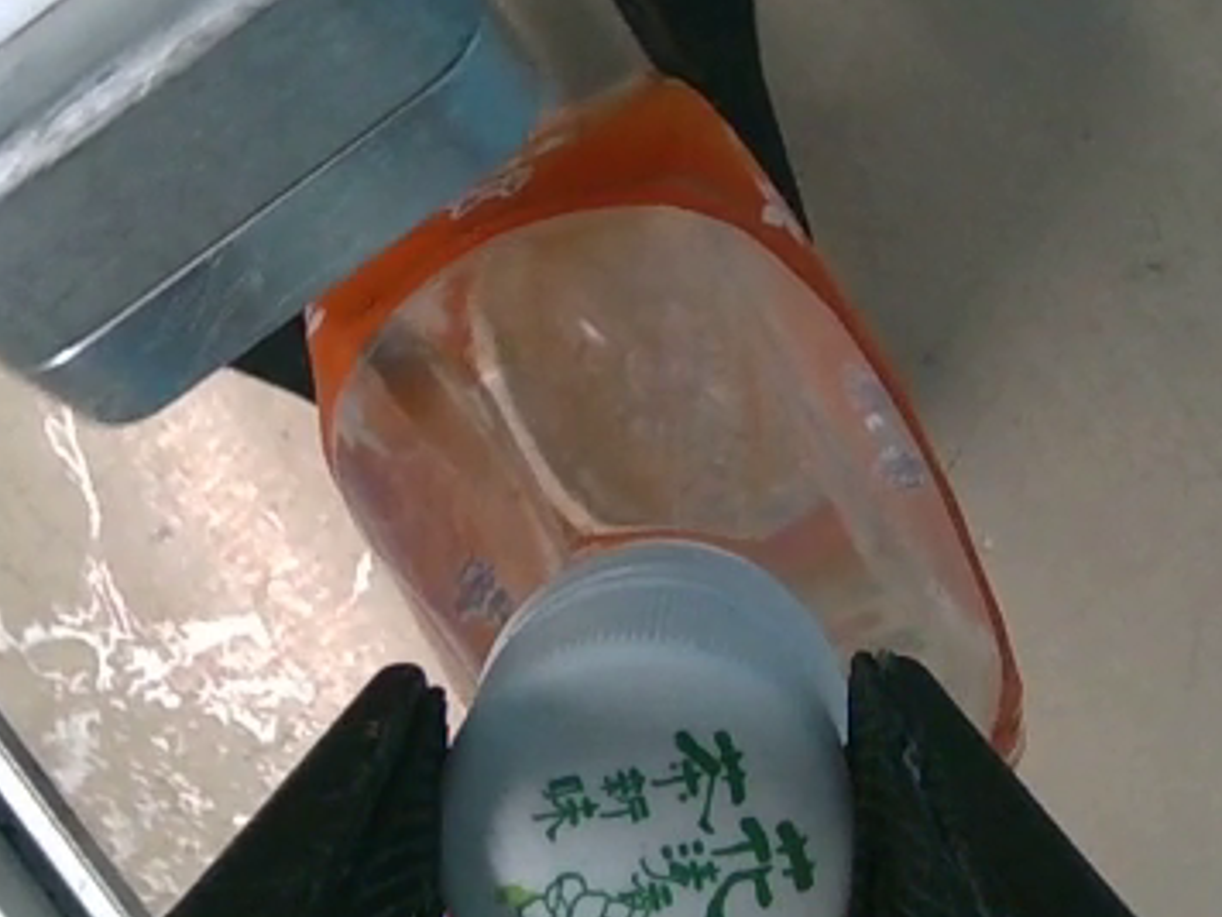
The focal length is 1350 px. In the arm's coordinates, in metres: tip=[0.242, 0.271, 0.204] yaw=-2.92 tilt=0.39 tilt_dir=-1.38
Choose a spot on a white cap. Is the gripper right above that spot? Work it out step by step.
White cap: at (640, 825)
Where the gripper would land: (652, 732)
Error right in the image ≈ -0.001 m
Error up in the image ≈ -0.006 m
Image right, in the arm's axes = (cos(yaw), sin(yaw)) = (cos(-2.92), sin(-2.92)) = (-0.976, -0.220)
Image up, in the arm's axes = (-sin(yaw), cos(yaw)) = (0.220, -0.976)
Move = error right * image right + error up * image up = -0.001 * (-0.976, -0.220) + (-0.006) * (0.220, -0.976) = (0.000, 0.006) m
New position = tip + move = (0.242, 0.271) + (0.000, 0.006) = (0.242, 0.277) m
Length of the move = sqrt(0.000^2 + 0.006^2) = 0.006 m
Lined up (within 0.02 m)? 0.006 < 0.02, so yes
